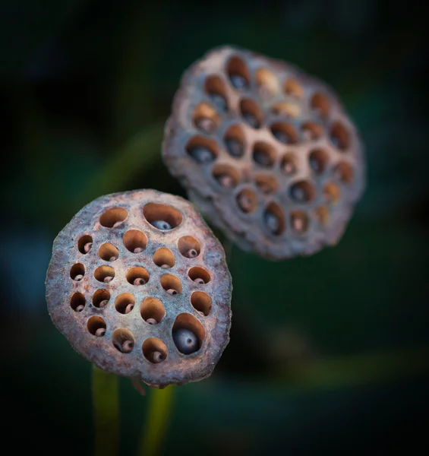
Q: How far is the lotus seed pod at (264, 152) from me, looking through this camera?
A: Maybe 15.2 in.
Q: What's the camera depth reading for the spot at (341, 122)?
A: Looks like 16.2 in.
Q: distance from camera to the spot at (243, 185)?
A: I'd say 14.5 in.
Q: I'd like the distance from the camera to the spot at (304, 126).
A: Close to 15.8 in.
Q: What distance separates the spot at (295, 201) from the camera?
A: 15.2 in from the camera.
